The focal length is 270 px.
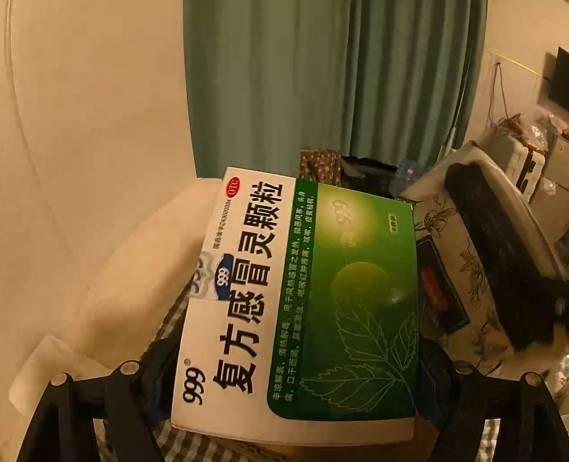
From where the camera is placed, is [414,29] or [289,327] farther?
[414,29]

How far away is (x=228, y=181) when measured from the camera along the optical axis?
10.5 cm

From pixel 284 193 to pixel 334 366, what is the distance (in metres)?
0.066

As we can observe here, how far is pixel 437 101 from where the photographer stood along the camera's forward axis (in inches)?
58.86

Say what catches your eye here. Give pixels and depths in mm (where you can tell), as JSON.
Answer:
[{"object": "tissue pack", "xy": [453, 229]}, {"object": "white pillow", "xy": [142, 264], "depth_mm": 408}]

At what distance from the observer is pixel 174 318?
34.4 cm

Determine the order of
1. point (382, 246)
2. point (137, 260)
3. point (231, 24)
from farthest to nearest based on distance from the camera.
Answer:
point (231, 24) → point (137, 260) → point (382, 246)

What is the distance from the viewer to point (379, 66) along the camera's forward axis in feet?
5.040

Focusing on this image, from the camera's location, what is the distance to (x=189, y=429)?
0.063 meters

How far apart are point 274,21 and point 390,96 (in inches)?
48.53

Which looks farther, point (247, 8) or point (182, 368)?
point (247, 8)

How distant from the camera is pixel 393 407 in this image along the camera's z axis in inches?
2.83

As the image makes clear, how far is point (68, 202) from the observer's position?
303 millimetres

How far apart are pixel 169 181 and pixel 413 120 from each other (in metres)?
1.758

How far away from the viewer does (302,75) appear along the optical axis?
1057 millimetres

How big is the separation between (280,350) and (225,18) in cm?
73.9

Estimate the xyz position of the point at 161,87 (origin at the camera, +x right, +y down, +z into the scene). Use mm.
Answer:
(-217, -254, 399)

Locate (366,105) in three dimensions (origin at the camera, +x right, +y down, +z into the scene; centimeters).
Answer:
(57.2, -88.9, 172.6)
